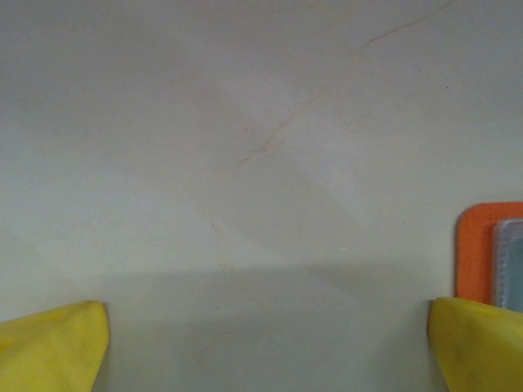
1. Exercise: find the lateral displacement from the fingertips to the open orange card holder at [471, 253]. Measure in centimeters. Roughly is fine.
right 6 centimetres
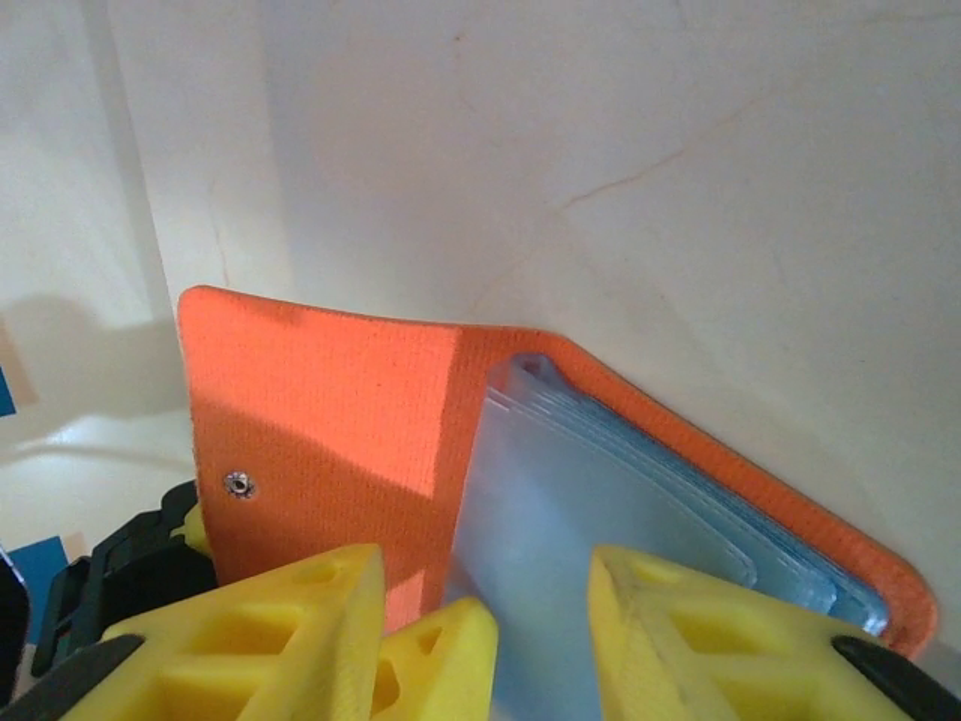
2. Exercise: find the lateral displacement from the fingertips to the plastic sleeves at [599, 494]. Measure in centimeters. Roughly is fine.
right 2 centimetres
